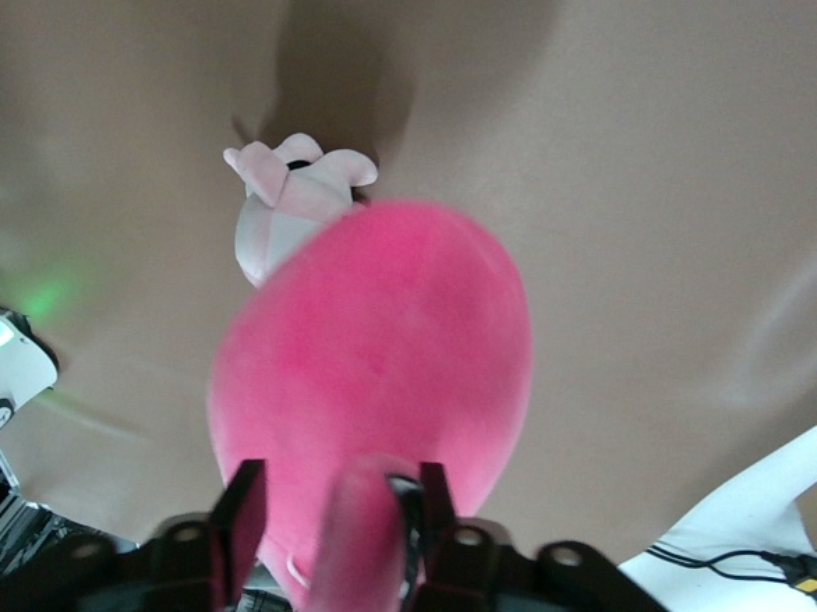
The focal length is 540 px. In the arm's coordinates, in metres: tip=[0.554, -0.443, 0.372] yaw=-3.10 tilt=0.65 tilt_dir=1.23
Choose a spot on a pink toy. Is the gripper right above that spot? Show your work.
Pink toy: at (385, 346)
Spot straight below the gripper: (340, 514)
Gap right in the picture ≈ 0.001 m
Gap up in the picture ≈ 0.022 m
Picture right, in the arm's axes = (cos(yaw), sin(yaw)) = (cos(-3.10), sin(-3.10)) = (-0.999, -0.042)
Picture up, in the arm's axes = (-sin(yaw), cos(yaw)) = (0.042, -0.999)
Move = gap right × picture right + gap up × picture up = 0.001 × (-0.999, -0.042) + 0.022 × (0.042, -0.999) = (0.000, -0.022) m
New position = tip + move = (0.554, -0.443) + (0.000, -0.022) = (0.554, -0.465) m
Distance to move = √(0.000² + (-0.022)²) = 0.022 m
Lined up (within 0.02 m)? 0.022 ≥ 0.02, so no
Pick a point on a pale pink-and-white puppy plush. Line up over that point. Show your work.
Pale pink-and-white puppy plush: at (289, 198)
Spot straight below the gripper: (340, 514)
Gap right in the picture ≈ -0.124 m
Gap up in the picture ≈ -0.034 m (as if seen from straight overhead; perspective puts the point's pixel above the landing spot)
Picture right, in the arm's axes = (cos(yaw), sin(yaw)) = (cos(-3.10), sin(-3.10)) = (-0.999, -0.042)
Picture up, in the arm's axes = (-sin(yaw), cos(yaw)) = (0.042, -0.999)
Move = gap right × picture right + gap up × picture up = -0.124 × (-0.999, -0.042) + (-0.034) × (0.042, -0.999) = (0.122, 0.039) m
New position = tip + move = (0.554, -0.443) + (0.122, 0.039) = (0.676, -0.404) m
Distance to move = √(0.122² + 0.039²) = 0.128 m
Lined up before moving (within 0.02 m)? 0.128 ≥ 0.02, so no
